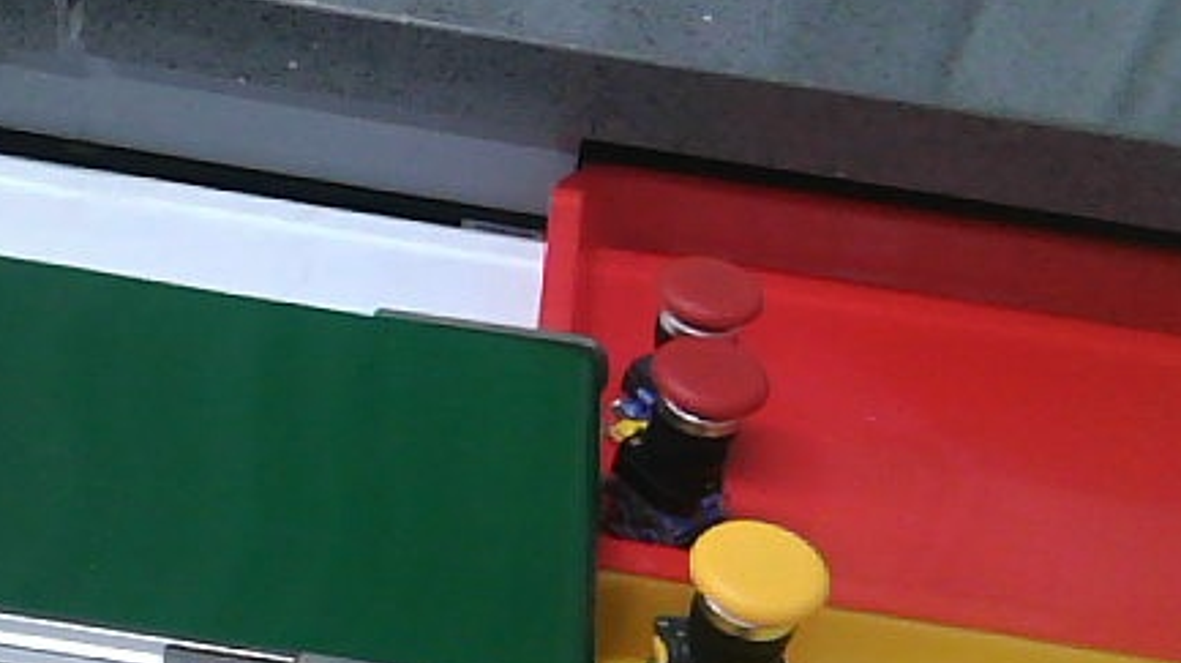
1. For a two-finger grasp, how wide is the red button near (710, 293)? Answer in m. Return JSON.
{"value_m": 0.035}
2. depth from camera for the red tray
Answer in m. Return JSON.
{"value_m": 0.547}
